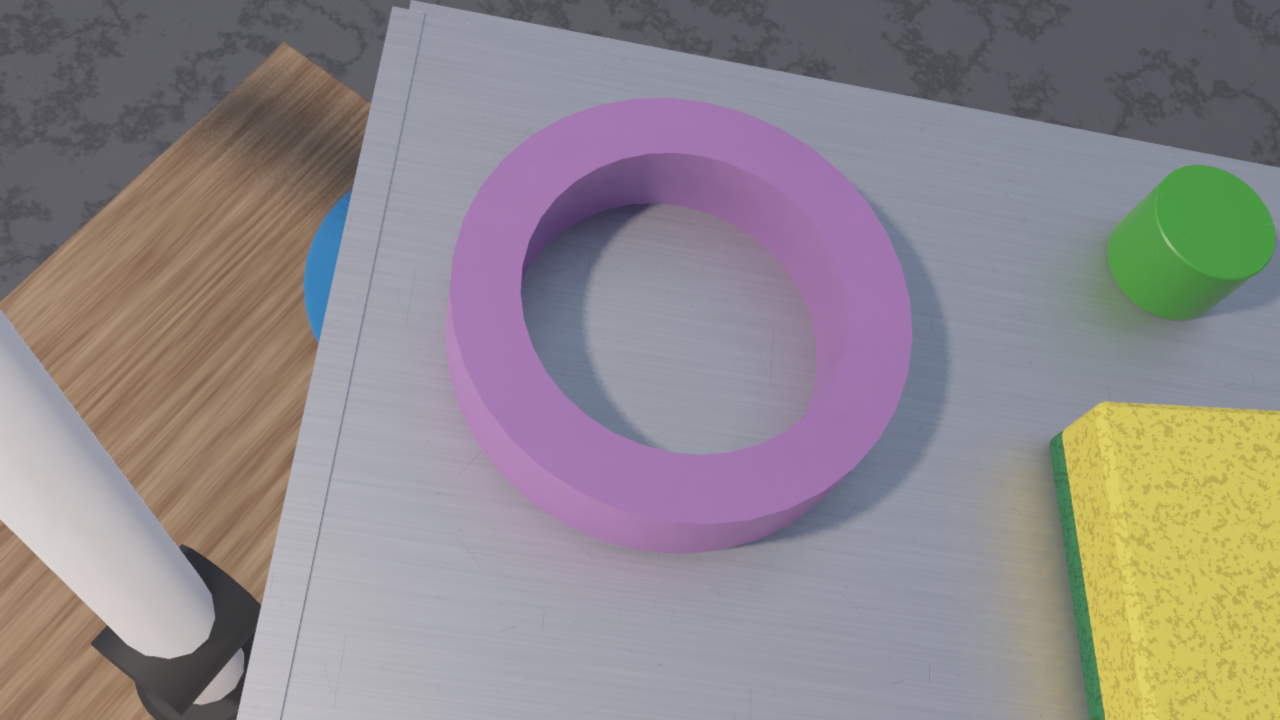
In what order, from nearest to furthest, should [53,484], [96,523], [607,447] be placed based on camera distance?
[607,447] → [53,484] → [96,523]

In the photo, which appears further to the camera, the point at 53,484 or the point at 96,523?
the point at 96,523

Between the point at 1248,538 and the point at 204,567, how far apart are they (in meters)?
0.453

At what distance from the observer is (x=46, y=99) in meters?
1.740

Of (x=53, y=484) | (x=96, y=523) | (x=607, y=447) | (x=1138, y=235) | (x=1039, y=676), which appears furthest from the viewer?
(x=96, y=523)

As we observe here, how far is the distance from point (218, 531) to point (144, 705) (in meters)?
0.109

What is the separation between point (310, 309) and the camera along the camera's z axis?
0.792 metres

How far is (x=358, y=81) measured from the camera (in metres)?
1.835

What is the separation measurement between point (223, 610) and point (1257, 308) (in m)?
0.446

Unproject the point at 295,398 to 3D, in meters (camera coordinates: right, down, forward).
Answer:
(-0.206, 0.023, 0.792)

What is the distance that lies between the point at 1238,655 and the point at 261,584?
57.6cm

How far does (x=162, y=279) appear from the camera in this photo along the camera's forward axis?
2.647ft

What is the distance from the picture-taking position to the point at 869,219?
1.043 ft

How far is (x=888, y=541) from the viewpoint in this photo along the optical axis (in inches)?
12.27

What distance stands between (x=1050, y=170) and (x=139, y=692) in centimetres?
53.7

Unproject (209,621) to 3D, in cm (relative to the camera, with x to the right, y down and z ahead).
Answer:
(-19.2, 11.6, 58.9)

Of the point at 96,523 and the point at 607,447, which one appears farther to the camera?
the point at 96,523

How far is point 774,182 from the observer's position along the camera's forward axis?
1.040 ft

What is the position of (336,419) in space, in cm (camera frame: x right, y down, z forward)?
(-6.9, 1.3, 29.9)

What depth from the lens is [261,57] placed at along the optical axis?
1823 mm

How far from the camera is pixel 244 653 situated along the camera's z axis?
27.38 inches

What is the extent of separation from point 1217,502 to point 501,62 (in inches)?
8.09
